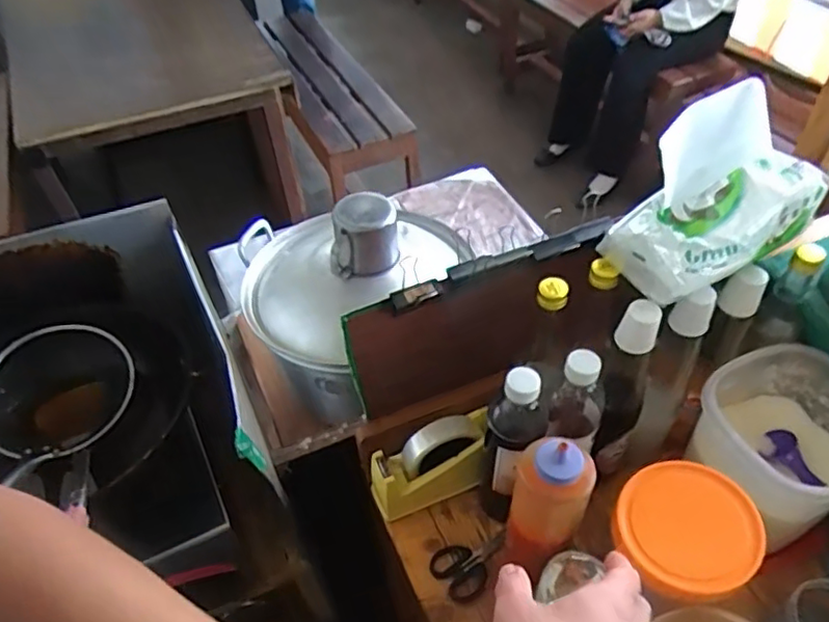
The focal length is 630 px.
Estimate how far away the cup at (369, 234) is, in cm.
80.1
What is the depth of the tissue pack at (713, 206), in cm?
57.2
